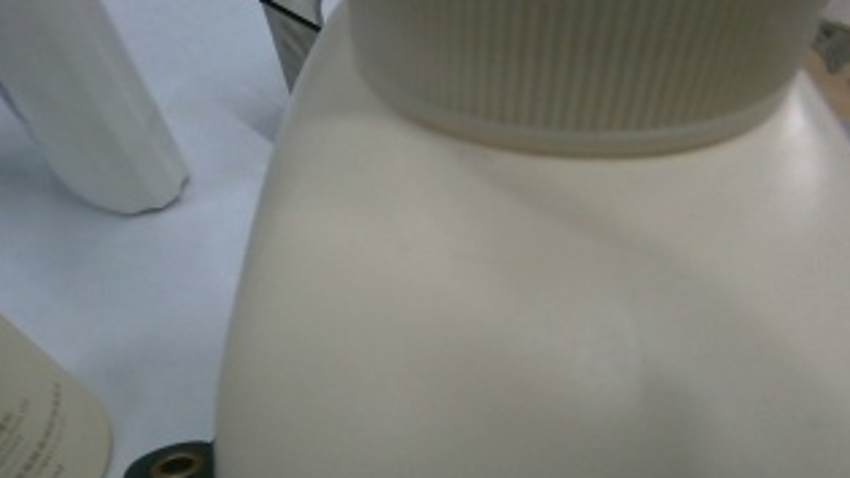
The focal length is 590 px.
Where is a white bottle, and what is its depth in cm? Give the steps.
Location: (76, 106)
Endpoints: (23, 121), (124, 49)
Size in pixels = √((124 − 23)² + (121 − 49)²) = 124 px
Physical size ≈ 5.8 cm
Distance = focal length × physical size / size in pixels = 590 × 5.8 / 124 = 27.6 cm
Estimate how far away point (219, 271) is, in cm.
28.5
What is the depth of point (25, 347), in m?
0.20
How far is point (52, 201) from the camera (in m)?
0.32
